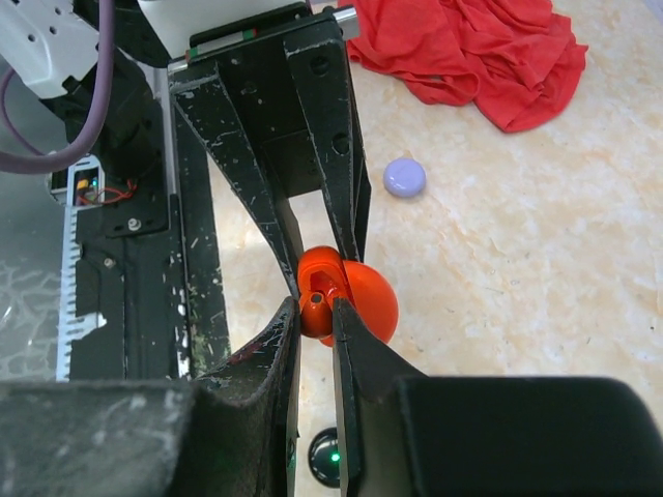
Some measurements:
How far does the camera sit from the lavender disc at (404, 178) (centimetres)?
Close to 47.2 cm.

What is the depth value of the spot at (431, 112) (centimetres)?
About 54.0 cm from the camera.

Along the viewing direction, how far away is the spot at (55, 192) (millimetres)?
It's 482 mm away.

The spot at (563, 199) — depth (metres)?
About 0.485 m.

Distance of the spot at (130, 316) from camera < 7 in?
No

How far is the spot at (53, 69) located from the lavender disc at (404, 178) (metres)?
Straight line: 0.351 m.

